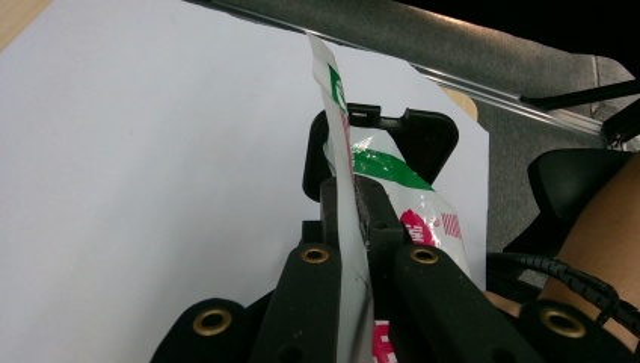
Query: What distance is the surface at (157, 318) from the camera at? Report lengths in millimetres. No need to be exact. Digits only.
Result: 242
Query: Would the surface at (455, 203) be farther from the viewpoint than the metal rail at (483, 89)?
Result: no
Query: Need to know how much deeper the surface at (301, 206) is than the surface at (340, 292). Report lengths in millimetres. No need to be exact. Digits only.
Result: 231
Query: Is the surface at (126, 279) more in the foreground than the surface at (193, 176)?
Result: yes
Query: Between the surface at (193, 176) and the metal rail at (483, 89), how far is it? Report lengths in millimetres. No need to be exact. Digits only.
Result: 1387
